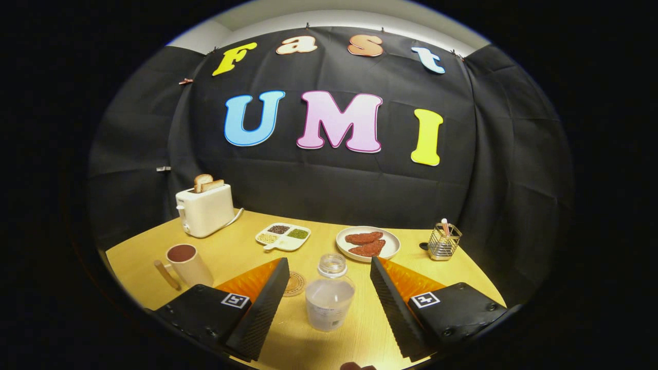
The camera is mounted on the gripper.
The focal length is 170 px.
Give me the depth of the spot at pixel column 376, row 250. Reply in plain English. It's 44.6 cm away.
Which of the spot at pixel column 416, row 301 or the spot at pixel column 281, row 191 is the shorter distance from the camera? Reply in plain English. I'd say the spot at pixel column 416, row 301.
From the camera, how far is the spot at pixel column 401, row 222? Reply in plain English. I'd estimate 70.9 cm.
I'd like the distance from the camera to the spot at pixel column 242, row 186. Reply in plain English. I'd estimate 72.5 cm.
